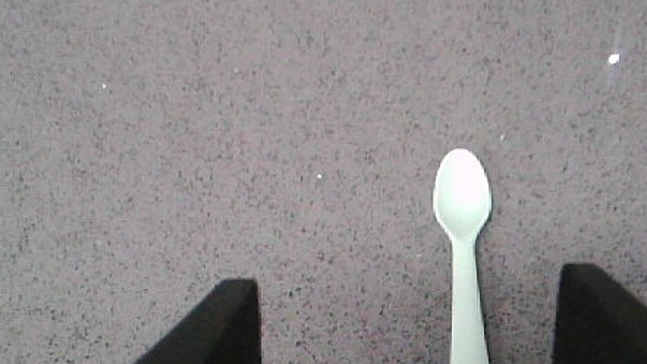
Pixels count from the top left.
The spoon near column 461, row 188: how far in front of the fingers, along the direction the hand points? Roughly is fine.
27 cm
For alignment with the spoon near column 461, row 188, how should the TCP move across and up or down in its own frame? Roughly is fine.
right by 4 cm / down by 11 cm
